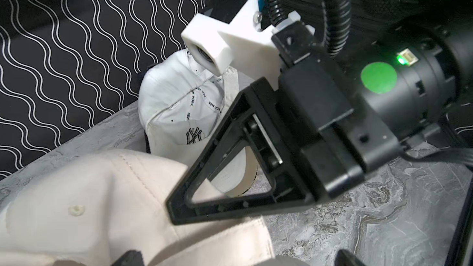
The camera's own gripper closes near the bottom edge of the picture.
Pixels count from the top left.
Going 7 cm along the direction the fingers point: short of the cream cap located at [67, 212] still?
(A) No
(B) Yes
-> (A)
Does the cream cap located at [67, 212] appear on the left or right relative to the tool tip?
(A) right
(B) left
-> (B)
